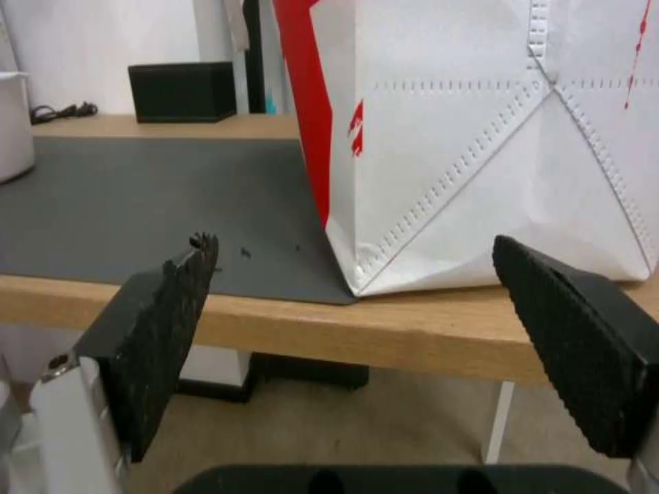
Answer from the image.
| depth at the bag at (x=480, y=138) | 0.183 m. |
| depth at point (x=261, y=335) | 0.198 m. |
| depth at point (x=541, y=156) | 0.187 m. |
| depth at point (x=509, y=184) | 0.191 m. |
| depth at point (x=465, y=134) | 0.182 m. |
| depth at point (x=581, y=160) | 0.189 m. |
